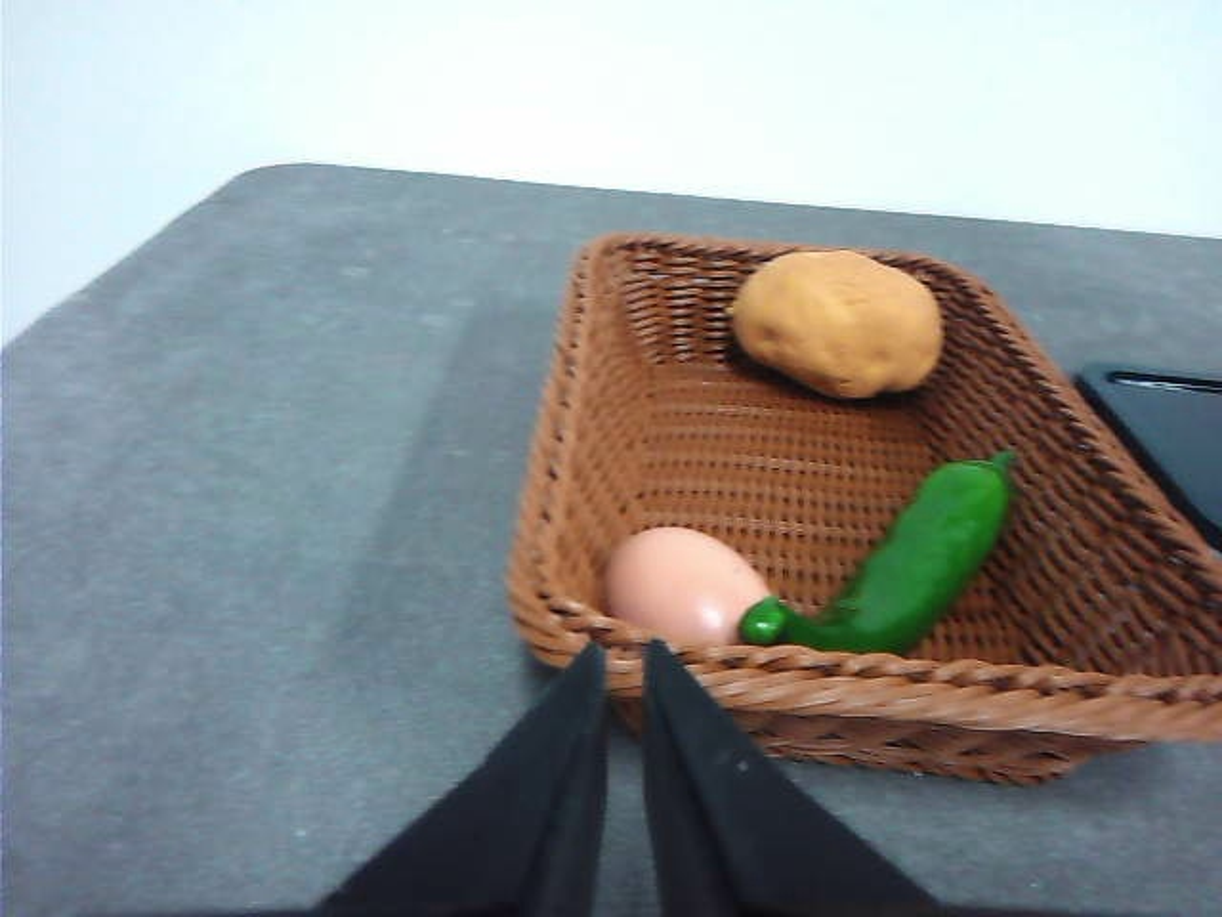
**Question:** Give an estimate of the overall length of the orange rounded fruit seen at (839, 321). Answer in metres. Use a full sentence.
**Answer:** The true length of the orange rounded fruit seen at (839, 321), not its pixel size, is 0.092 metres.

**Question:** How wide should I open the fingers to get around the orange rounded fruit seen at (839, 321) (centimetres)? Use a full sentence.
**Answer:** The orange rounded fruit seen at (839, 321) measures 6.3 centimetres across.

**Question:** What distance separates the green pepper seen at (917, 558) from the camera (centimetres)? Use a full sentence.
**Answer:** In this image, the depth of the green pepper seen at (917, 558) is roughly 27.6 centimetres.

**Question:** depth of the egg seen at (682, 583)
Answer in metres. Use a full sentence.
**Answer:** From the viewpoint of this photo, the egg seen at (682, 583) is 0.245 metres away.

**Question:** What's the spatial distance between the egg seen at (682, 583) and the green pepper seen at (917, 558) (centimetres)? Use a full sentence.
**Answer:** The egg seen at (682, 583) and the green pepper seen at (917, 558) sit about 8.2 centimetres from each other.

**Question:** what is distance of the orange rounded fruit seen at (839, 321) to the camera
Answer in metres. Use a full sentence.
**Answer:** The orange rounded fruit seen at (839, 321) appears at a camera distance of 0.374 metres.

